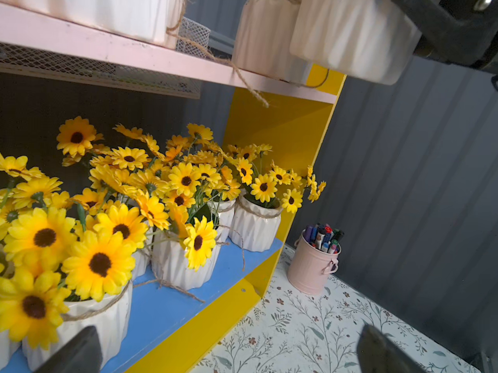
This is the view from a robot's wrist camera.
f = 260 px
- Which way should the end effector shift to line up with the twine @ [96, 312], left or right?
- Left, judging by the image.
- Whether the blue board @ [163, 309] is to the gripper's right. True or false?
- False.
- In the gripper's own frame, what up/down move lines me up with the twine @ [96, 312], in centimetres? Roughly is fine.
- For the arm to point straight at the twine @ [96, 312], its up/down shift in gripper coordinates is 9 centimetres down.
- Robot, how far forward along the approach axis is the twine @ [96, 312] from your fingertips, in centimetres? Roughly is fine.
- 9 centimetres or so.
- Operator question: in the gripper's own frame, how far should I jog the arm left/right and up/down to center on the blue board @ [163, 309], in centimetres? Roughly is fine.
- Shift 8 centimetres to the left and 18 centimetres down.
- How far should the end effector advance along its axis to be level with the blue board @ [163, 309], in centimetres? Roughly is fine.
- 16 centimetres along the approach axis.
